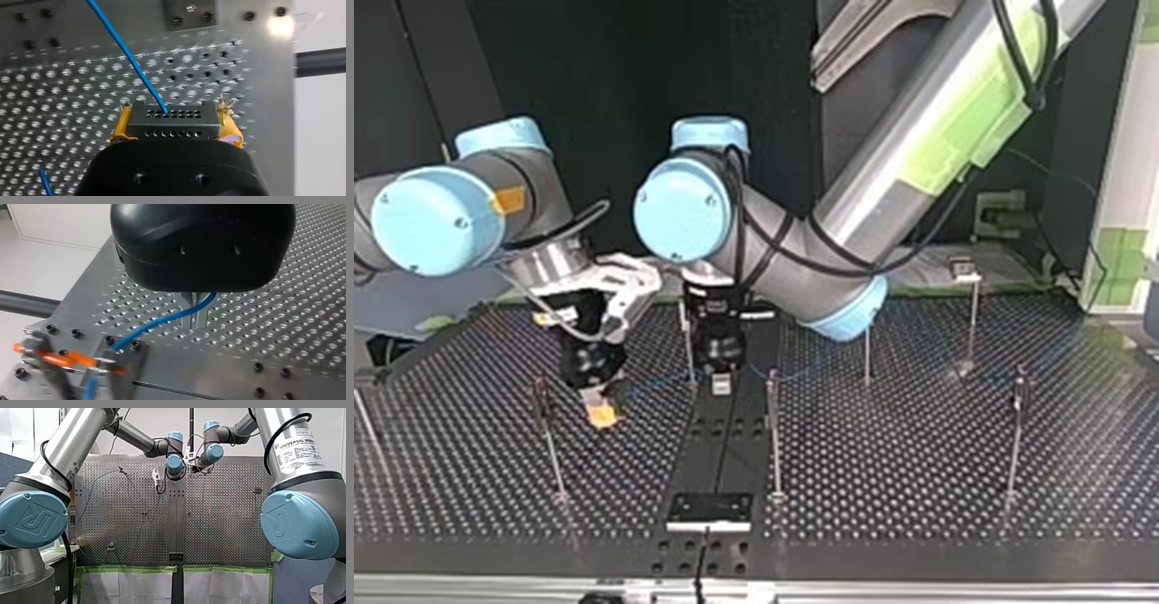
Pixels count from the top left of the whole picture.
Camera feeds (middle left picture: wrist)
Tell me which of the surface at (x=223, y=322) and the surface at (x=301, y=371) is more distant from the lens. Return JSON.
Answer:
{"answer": "surface at (x=223, y=322)"}
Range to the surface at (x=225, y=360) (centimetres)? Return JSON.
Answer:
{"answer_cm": 28.3}
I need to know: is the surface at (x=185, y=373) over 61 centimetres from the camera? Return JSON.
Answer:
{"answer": false}
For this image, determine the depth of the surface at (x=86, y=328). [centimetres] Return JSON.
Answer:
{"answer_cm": 30.0}
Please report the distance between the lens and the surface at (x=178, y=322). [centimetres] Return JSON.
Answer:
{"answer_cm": 31.8}
